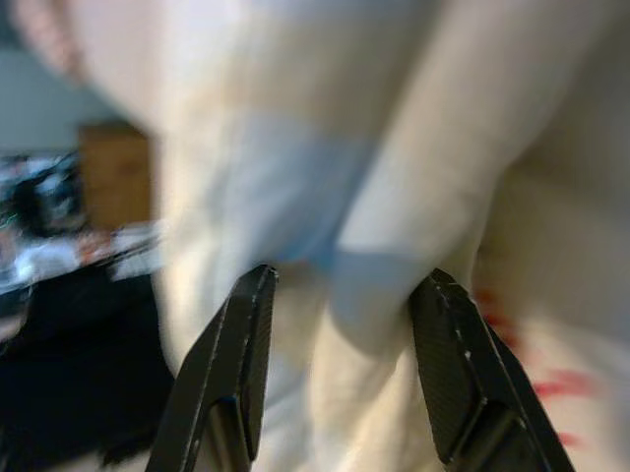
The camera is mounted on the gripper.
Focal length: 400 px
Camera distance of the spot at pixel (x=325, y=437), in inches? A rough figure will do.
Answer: 5 inches from the camera.
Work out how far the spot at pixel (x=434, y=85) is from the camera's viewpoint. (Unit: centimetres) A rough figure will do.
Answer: Looks like 7 centimetres.
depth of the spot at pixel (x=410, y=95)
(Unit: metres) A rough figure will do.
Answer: 0.08 metres, roughly.
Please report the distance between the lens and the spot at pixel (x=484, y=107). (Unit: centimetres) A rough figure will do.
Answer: Depth: 7 centimetres.
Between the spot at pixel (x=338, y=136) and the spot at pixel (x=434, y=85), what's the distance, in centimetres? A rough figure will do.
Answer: I'd say 2 centimetres.
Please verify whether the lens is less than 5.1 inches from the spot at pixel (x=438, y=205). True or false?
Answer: True
